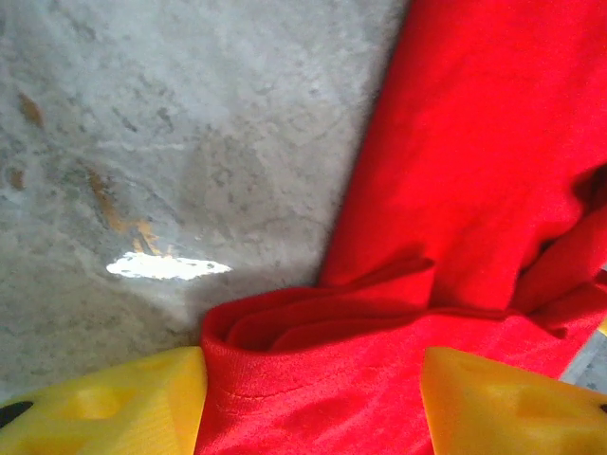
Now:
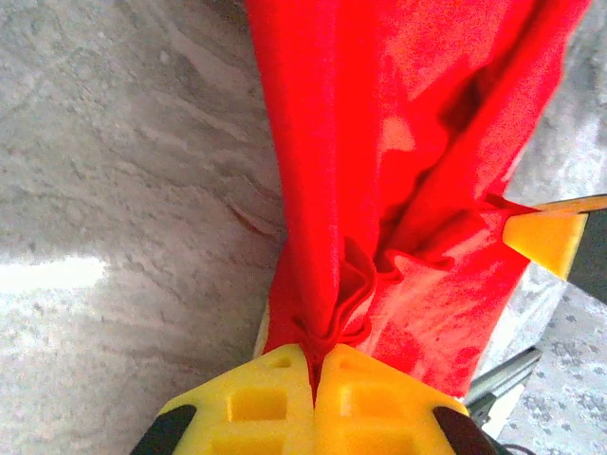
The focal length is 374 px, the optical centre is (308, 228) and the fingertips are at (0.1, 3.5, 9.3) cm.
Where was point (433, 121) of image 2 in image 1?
[569, 192]
